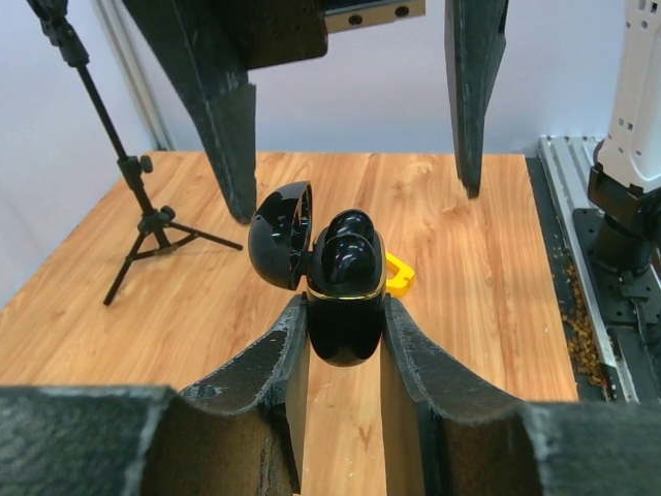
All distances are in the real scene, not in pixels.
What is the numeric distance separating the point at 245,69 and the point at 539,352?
1.368 ft

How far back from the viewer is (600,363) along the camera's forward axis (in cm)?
45.3

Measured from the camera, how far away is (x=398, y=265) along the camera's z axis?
1.833 feet

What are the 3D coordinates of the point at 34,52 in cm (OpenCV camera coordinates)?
(-41.3, -27.4, 64.0)

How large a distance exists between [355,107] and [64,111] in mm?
463

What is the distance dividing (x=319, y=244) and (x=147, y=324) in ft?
1.61

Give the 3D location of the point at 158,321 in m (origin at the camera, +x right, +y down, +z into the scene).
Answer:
(-0.211, 0.091, 0.558)

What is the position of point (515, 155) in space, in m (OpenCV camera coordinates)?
(0.313, -0.156, 0.739)

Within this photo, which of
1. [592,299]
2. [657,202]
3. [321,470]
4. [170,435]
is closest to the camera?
[170,435]

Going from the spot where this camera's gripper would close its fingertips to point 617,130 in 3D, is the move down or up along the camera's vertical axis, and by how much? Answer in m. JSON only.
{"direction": "up", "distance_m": 0.132}

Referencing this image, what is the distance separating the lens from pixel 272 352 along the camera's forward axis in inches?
3.78

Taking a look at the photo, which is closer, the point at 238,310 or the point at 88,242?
the point at 238,310

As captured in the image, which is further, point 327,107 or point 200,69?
point 327,107

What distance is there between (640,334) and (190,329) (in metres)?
0.51

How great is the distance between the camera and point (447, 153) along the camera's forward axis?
82.0cm

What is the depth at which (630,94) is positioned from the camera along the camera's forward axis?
0.38 metres

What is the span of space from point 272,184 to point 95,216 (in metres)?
0.29

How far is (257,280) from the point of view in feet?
1.94

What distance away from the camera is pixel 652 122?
1.238ft

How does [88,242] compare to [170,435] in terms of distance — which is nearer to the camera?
[170,435]

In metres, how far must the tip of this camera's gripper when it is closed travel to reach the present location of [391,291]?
0.40

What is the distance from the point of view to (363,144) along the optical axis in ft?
2.77

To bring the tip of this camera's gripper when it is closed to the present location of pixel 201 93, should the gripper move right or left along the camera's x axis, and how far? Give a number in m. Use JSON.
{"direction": "left", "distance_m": 0.050}

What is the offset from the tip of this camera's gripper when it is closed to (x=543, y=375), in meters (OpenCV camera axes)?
(0.212, 0.111, 0.293)

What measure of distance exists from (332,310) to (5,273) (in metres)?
0.66

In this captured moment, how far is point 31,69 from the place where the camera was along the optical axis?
637 millimetres

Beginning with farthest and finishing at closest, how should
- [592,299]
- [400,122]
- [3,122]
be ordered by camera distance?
1. [400,122]
2. [3,122]
3. [592,299]
